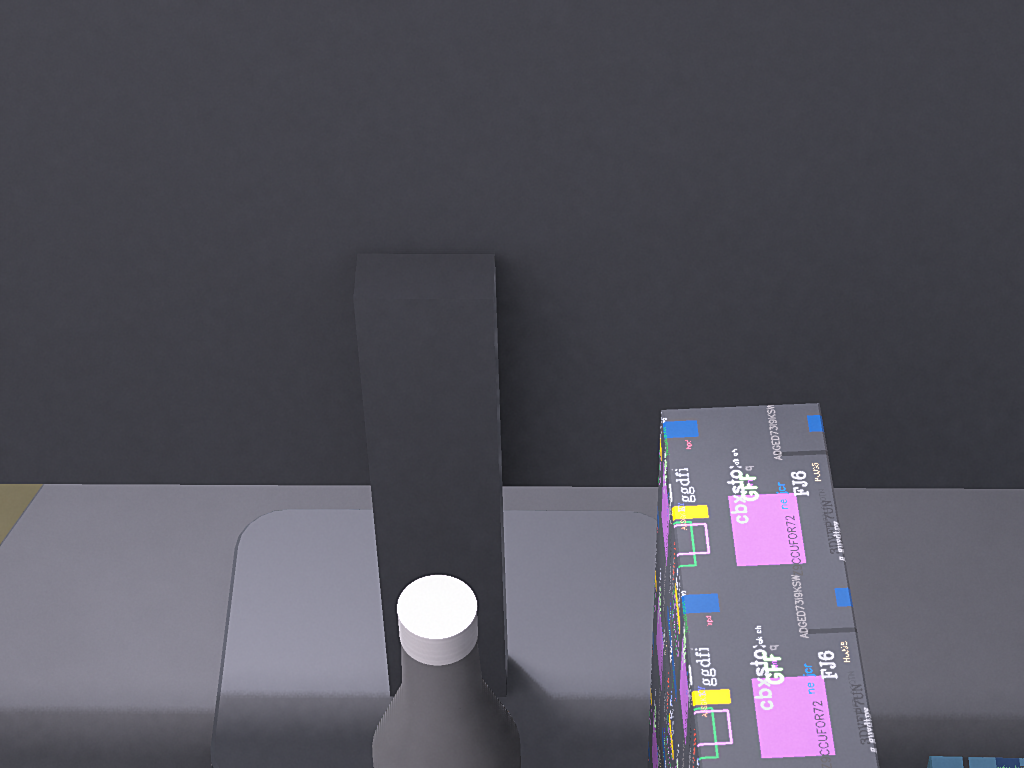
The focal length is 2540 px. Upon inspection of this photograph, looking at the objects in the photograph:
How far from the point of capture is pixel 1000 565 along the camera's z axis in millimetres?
1256

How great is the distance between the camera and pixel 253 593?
1.24 meters

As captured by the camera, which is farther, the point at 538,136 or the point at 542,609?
the point at 542,609

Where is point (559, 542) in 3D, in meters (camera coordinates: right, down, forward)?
(0.024, 0.079, 1.258)

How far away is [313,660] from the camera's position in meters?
1.21

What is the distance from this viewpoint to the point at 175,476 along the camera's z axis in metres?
1.12

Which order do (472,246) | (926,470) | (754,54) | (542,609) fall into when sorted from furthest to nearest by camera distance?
(542,609) → (926,470) → (472,246) → (754,54)

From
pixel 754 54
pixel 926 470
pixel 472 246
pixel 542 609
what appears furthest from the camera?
pixel 542 609

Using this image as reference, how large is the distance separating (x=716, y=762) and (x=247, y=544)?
1.600 feet

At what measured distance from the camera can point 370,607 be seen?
1.23m

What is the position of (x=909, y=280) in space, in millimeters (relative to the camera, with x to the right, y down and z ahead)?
(160, -42, 1021)

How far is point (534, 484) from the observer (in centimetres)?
112.1

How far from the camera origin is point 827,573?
2.845 ft

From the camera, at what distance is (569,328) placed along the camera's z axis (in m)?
1.05

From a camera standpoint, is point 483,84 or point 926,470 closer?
point 483,84

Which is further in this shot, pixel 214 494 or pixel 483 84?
pixel 214 494

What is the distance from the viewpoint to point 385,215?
1.00 m

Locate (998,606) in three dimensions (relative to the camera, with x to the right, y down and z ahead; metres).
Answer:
(0.238, 0.109, 1.239)

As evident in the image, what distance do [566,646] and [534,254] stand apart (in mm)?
269

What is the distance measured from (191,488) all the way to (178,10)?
421 mm

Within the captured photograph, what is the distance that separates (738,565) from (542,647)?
356 millimetres

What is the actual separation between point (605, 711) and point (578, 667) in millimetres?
28

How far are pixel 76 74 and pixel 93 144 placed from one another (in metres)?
0.04
